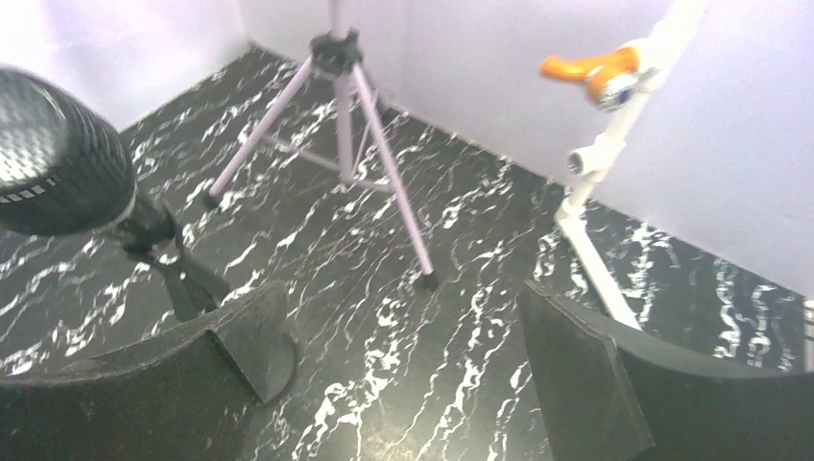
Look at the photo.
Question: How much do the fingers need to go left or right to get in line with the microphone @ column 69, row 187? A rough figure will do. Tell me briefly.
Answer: Approximately 11 cm to the left.

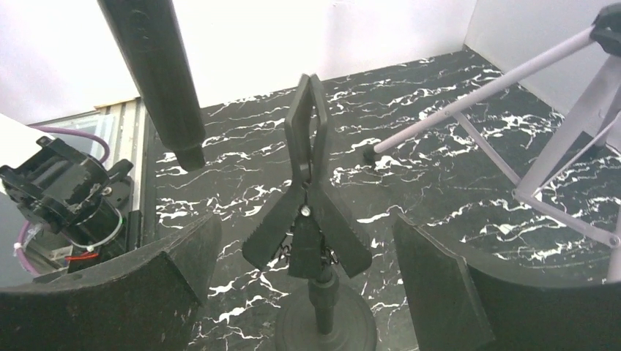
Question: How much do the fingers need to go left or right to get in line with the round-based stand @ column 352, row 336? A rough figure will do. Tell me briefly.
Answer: Approximately 5 cm to the right.

